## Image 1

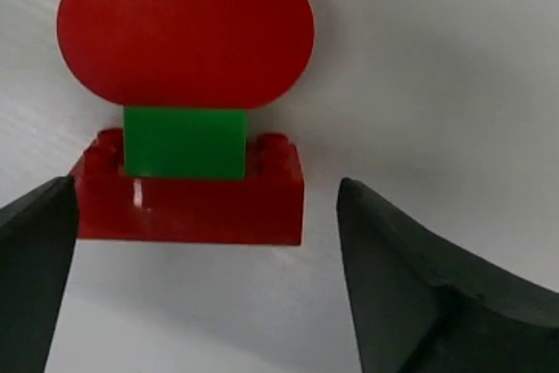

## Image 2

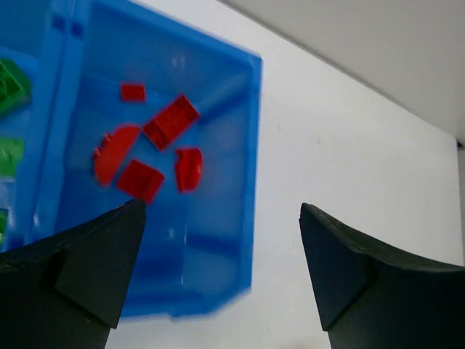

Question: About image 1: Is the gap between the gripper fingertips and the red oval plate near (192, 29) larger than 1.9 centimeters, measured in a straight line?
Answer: Yes.

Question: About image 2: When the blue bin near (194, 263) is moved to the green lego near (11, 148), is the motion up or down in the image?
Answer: Up.

